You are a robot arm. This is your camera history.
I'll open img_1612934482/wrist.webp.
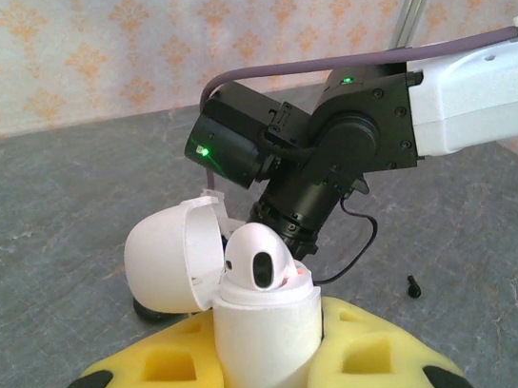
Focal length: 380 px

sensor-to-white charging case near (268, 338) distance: 6.2 cm
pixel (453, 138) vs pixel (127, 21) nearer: pixel (453, 138)
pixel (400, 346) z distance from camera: 6.7 cm
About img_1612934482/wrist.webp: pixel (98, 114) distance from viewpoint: 62.9 cm
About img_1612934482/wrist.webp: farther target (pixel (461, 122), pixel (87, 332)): pixel (87, 332)
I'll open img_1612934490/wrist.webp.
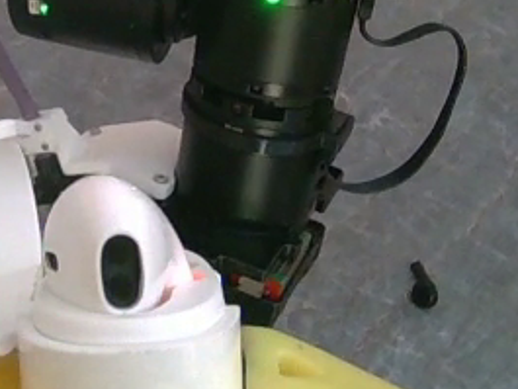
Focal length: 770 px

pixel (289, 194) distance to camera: 30.1 cm
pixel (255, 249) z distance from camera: 30.1 cm
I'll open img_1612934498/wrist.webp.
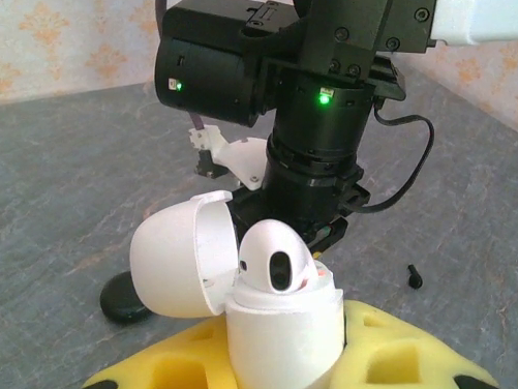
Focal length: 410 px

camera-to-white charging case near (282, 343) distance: 6.3 cm
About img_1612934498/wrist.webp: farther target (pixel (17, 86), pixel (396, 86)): pixel (17, 86)
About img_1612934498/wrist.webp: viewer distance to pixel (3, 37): 52.8 cm
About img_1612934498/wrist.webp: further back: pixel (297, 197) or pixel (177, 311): pixel (297, 197)
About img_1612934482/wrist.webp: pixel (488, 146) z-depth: 71.4 cm
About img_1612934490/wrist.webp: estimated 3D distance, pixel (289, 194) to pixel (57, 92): 24.7 cm
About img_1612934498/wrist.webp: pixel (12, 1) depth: 50.9 cm
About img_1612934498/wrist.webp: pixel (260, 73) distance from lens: 22.4 cm
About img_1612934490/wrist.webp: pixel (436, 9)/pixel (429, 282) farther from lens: pixel (436, 9)
